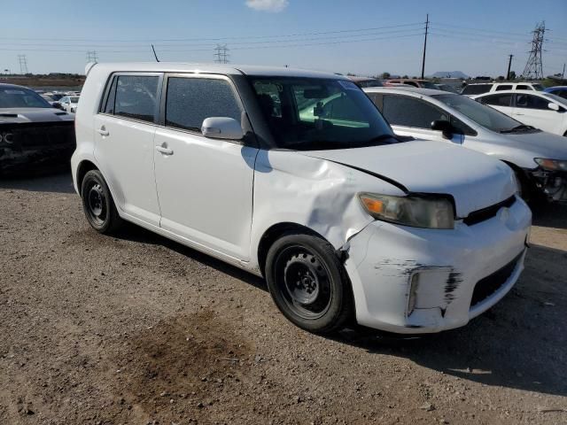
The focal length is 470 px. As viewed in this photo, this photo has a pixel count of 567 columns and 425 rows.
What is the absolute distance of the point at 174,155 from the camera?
3955 mm

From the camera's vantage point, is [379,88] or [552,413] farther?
[379,88]

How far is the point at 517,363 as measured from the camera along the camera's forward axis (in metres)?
3.00

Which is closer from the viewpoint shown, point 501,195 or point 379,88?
point 501,195

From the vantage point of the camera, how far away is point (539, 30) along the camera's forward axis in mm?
76375

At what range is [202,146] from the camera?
147 inches

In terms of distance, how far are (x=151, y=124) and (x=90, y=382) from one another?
2335 millimetres

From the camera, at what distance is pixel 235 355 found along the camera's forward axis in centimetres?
304

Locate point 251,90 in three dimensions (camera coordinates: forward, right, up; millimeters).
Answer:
(3574, -245, 924)

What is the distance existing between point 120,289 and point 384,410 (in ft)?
7.93

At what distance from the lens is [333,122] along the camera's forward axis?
385cm

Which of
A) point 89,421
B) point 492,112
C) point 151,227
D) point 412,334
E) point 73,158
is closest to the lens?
point 89,421

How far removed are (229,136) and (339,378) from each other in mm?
1793

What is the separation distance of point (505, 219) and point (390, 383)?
1.36m

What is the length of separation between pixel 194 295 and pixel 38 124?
5812 mm

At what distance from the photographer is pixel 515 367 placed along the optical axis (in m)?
2.96

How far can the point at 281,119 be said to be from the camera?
141 inches

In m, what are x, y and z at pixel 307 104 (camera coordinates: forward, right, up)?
(3.91, 0.20, 0.89)

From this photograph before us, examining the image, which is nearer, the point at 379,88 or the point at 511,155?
the point at 511,155

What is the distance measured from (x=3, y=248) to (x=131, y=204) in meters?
1.51

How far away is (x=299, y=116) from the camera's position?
3.76 metres

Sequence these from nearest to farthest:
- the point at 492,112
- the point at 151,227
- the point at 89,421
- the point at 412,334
the point at 89,421 → the point at 412,334 → the point at 151,227 → the point at 492,112

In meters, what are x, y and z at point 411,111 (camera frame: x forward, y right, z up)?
(6.87, 1.87, 1.48)
